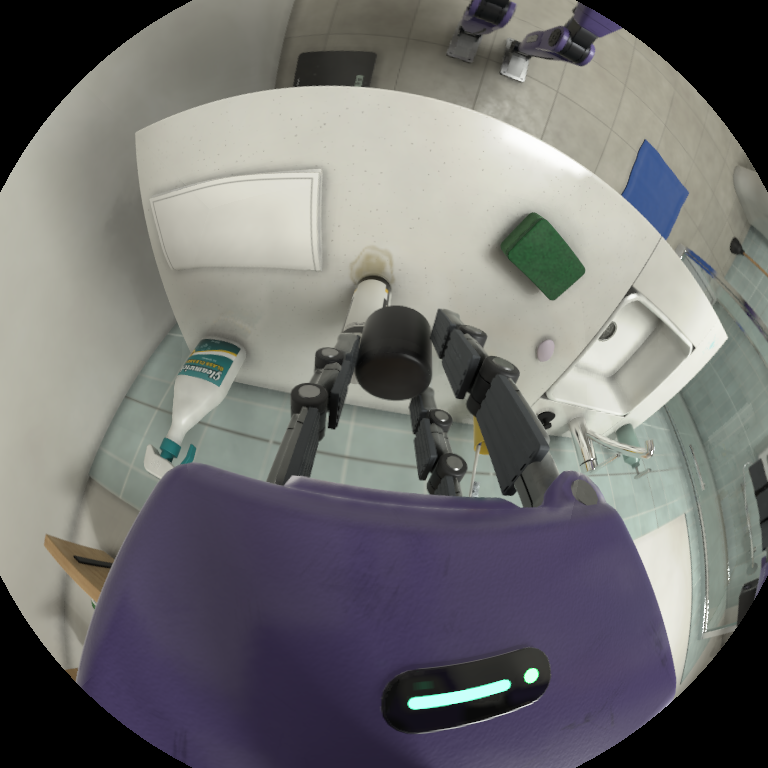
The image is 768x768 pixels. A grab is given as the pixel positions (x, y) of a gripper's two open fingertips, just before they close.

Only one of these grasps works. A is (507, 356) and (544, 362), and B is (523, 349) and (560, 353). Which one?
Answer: B

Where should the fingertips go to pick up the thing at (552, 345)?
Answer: [[541, 366], [546, 329]]

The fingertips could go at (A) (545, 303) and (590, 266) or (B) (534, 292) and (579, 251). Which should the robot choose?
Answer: B

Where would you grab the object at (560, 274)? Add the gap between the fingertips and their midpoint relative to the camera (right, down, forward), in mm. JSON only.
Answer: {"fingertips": [[518, 276], [564, 231]], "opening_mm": 86, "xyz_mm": [188, -155, 241]}

